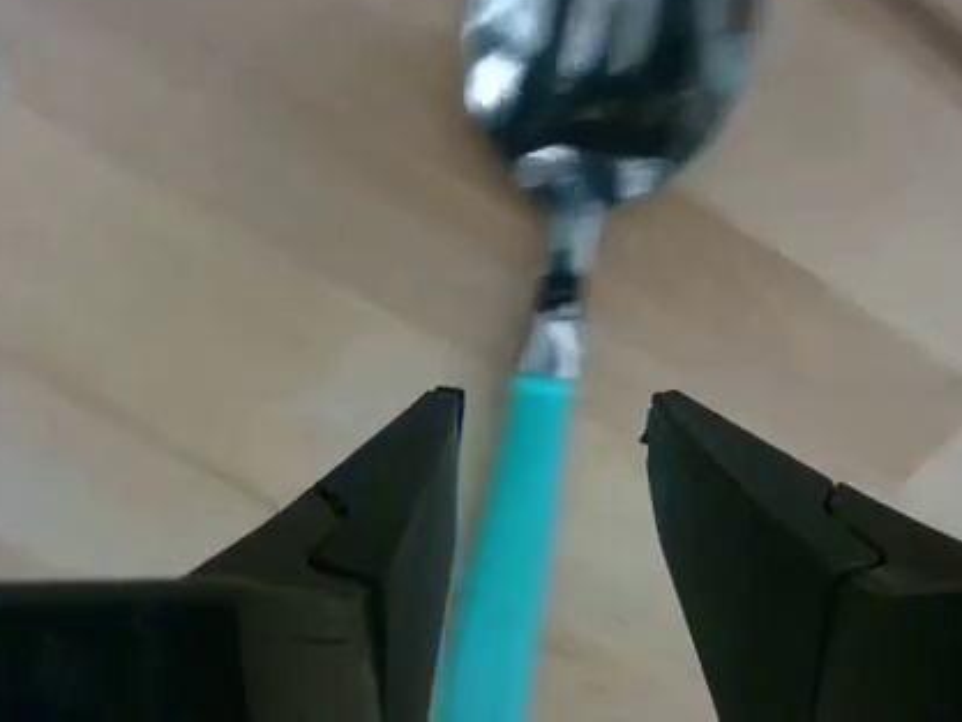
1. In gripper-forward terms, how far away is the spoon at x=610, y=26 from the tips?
1.7 centimetres.
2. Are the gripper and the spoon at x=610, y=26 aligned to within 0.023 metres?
Nope.
